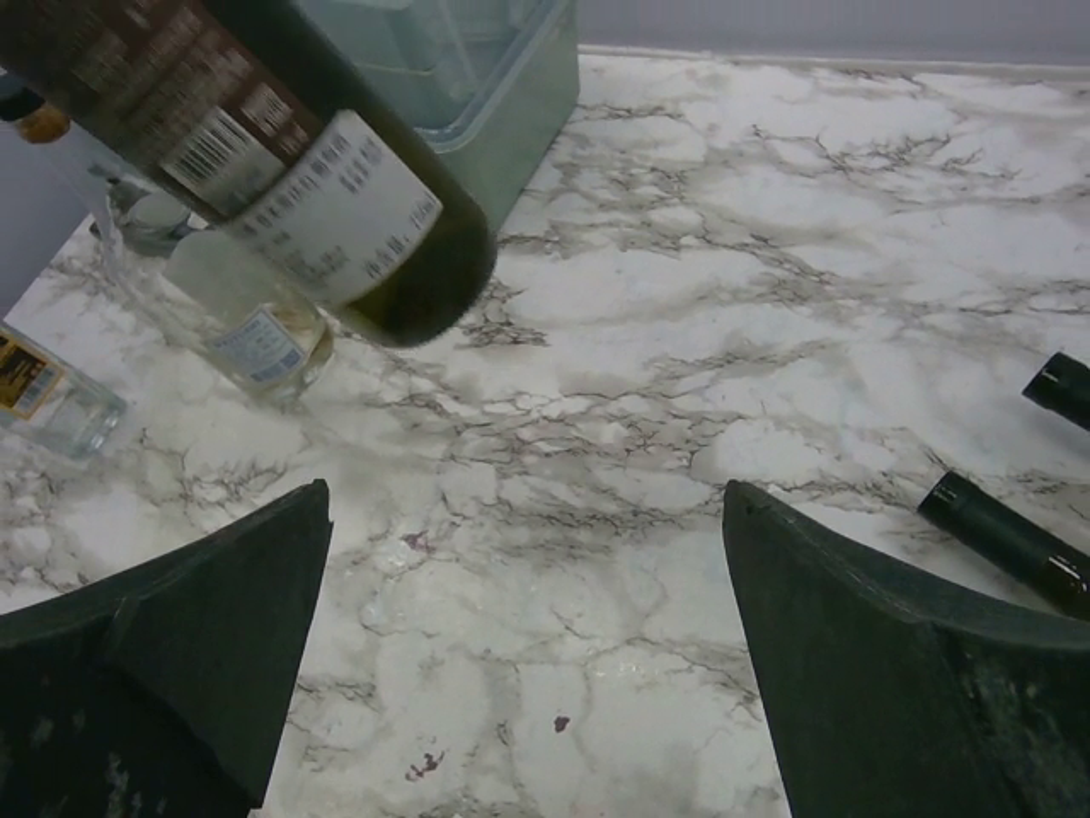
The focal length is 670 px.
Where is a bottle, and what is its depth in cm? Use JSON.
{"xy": [225, 97], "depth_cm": 18.7}
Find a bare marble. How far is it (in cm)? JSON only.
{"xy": [796, 280], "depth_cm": 47.9}
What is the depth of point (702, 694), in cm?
36.7
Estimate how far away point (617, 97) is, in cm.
61.0
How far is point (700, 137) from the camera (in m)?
0.56
